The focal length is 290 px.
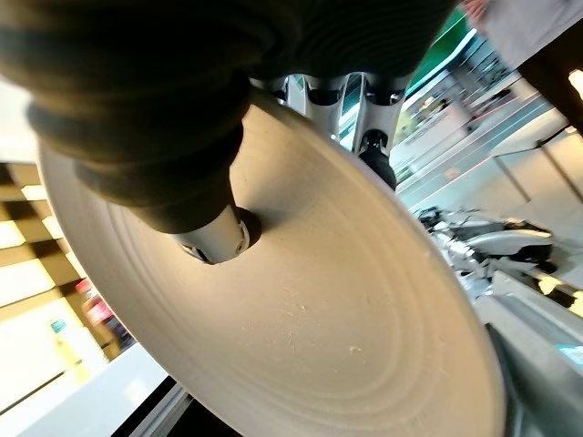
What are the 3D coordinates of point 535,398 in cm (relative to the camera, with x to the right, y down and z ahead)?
(6.8, 4.4, 7.6)

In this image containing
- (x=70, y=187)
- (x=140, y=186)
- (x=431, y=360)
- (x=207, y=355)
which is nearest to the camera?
(x=140, y=186)

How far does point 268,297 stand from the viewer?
145 millimetres

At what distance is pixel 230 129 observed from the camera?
0.204 feet

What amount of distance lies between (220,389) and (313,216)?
163 millimetres

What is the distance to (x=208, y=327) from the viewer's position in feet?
0.635

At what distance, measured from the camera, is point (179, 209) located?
0.229 ft

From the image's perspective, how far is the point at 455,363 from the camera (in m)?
0.088

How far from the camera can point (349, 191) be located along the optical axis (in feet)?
0.257

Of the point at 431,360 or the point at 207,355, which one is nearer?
the point at 431,360

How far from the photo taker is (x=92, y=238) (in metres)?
0.159

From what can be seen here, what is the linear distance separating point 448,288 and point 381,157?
0.074 metres

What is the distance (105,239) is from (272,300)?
0.327 feet

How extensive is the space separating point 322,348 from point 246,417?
0.094 m

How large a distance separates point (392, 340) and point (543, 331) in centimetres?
4.5

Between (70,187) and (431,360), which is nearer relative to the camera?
(431,360)

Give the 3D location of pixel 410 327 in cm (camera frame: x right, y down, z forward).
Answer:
(4.5, 3.2, 9.8)

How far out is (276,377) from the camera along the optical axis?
0.186m

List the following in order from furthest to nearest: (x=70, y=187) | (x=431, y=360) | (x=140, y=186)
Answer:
1. (x=70, y=187)
2. (x=431, y=360)
3. (x=140, y=186)

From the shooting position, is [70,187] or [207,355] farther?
[207,355]

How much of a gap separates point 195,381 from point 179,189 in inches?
7.28

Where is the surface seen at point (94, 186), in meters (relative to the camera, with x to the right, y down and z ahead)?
(-0.039, -0.010, 0.062)

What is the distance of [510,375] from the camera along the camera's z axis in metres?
0.083
